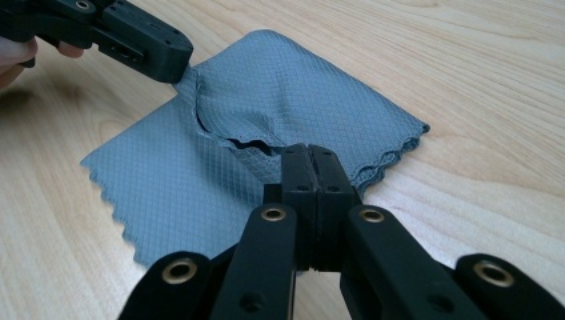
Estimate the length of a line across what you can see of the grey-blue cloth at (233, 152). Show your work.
Physical span ≈ 14.4 cm
Edge pixels: (117, 218), (360, 82)
Span in pixels = √((360 - 117)² + (218 - 82)²) = 278 px
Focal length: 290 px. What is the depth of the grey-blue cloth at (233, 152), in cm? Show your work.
Distance = focal length · physical span / span in pixels = 290 · 14.4 / 278 = 15.0 cm
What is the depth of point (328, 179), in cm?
8.0
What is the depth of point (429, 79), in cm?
17.0
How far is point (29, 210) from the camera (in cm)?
15.1
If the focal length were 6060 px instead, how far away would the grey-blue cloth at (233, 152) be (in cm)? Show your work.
Distance = focal length · physical span / span in pixels = 6060 · 14.4 / 278 = 313.9 cm
